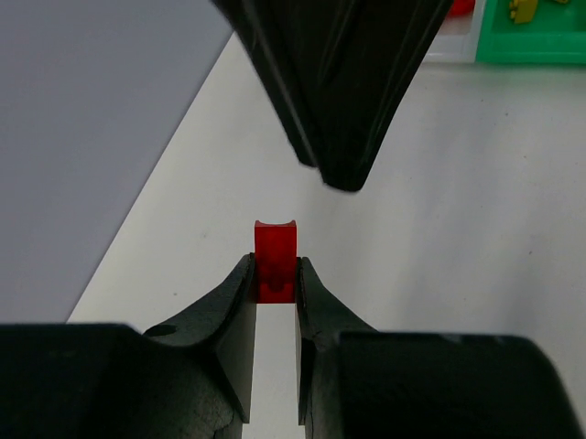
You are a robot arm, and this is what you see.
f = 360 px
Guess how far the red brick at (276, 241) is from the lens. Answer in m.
Roughly 0.134 m from the viewpoint.
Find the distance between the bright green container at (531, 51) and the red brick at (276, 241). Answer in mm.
About 408 mm, straight-line.
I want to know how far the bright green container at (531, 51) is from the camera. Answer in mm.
Somewhere near 381 mm.
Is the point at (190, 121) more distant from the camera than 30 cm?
Yes.
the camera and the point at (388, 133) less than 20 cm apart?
No.
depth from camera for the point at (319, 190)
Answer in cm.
Looks like 43.9 cm.
